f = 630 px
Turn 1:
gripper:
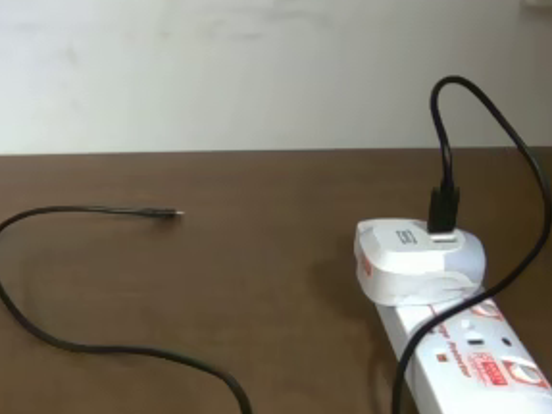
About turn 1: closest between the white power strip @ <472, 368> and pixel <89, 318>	The white power strip @ <472, 368>.
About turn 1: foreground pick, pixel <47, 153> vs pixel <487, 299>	Pixel <487, 299>.
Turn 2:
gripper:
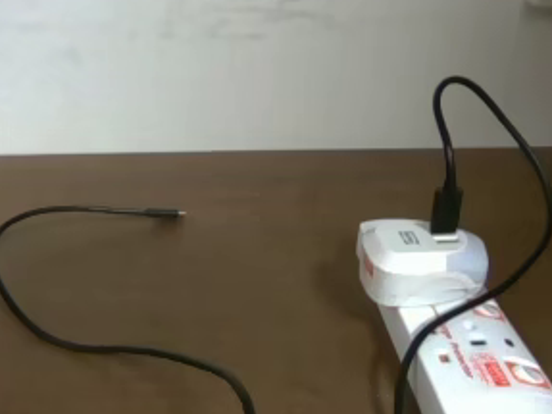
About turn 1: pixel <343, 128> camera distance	64.1 cm.
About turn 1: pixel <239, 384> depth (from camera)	34.4 cm.
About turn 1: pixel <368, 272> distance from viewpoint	38.0 cm.
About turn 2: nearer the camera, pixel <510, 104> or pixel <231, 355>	Pixel <231, 355>.
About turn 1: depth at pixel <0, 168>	57.1 cm.
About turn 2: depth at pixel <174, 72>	58.8 cm.
